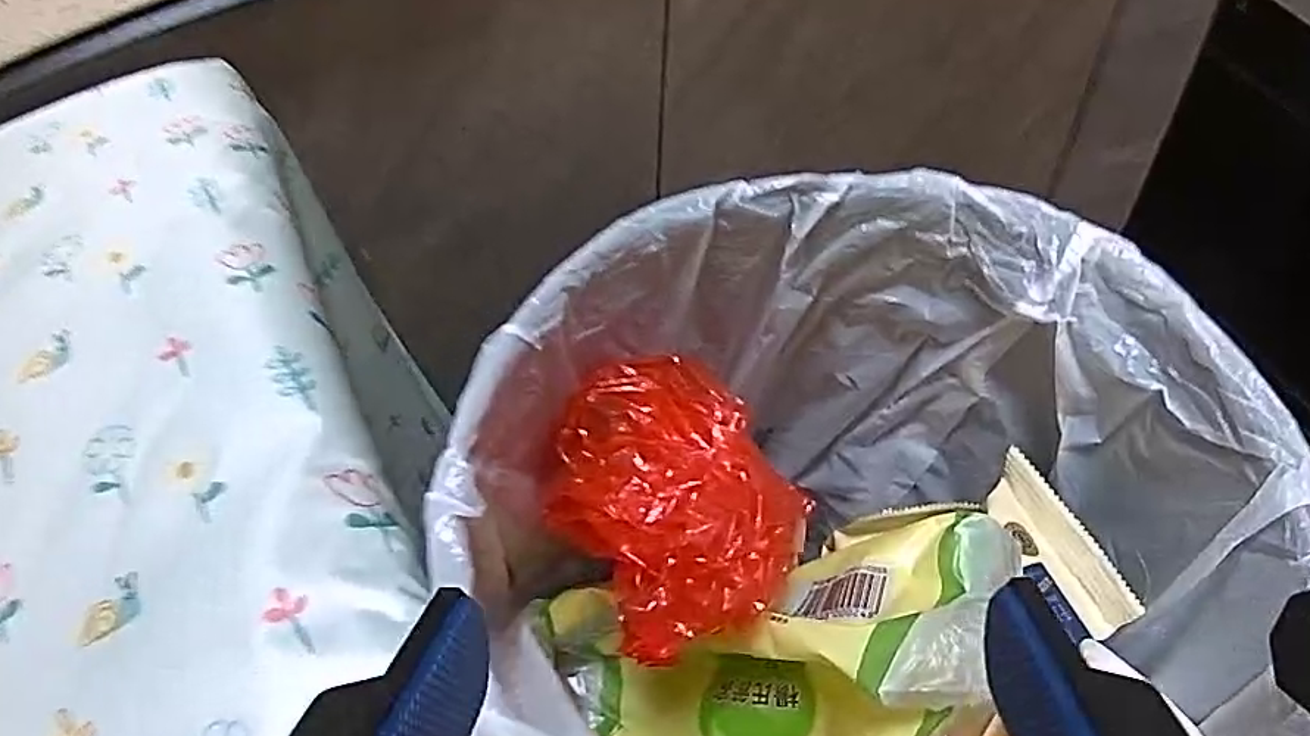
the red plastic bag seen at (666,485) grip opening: 5.7 cm
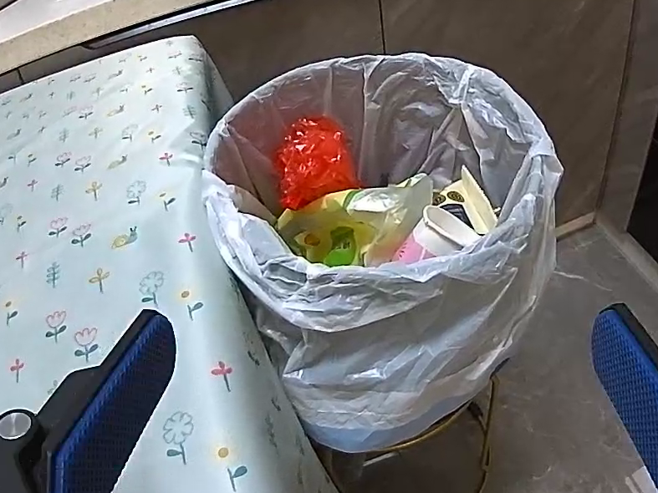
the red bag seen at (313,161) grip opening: 6.1 cm
